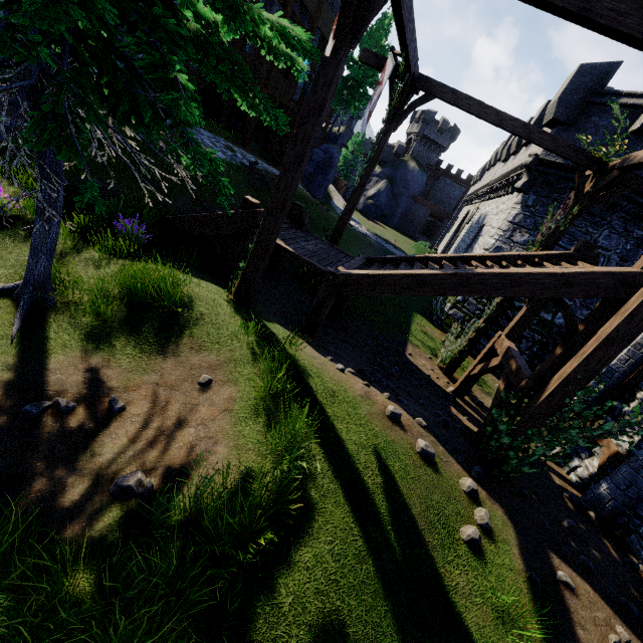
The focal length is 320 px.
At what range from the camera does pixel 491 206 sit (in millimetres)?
20594

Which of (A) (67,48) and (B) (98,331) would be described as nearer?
(A) (67,48)

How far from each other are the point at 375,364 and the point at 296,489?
19.5 ft

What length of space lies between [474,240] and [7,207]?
66.6 ft

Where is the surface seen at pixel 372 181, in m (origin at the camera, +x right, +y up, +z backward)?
(8.26, 22.82, -52.34)

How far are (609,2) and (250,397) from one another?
702cm

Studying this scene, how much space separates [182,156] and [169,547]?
4.44 metres

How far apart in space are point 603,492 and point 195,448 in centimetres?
875

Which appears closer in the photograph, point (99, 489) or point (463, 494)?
point (99, 489)

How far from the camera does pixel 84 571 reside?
271 centimetres

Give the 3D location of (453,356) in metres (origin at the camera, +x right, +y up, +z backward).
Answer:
(4.75, -1.25, -11.56)

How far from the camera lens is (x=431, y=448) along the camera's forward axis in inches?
216

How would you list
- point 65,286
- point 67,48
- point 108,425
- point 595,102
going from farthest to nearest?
point 595,102
point 65,286
point 108,425
point 67,48

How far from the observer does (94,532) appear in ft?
9.75

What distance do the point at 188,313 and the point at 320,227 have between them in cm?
1487

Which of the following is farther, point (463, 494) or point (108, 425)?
point (463, 494)

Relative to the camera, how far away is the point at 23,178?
7402mm

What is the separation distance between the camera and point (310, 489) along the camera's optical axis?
4.00 metres

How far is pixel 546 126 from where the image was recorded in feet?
44.9

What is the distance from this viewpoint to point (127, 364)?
4953 millimetres

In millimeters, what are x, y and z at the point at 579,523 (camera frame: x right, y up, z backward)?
(5216, -4098, -6508)

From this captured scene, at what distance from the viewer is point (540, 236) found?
32.7 feet

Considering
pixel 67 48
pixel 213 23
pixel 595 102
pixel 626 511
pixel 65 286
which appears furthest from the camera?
pixel 595 102
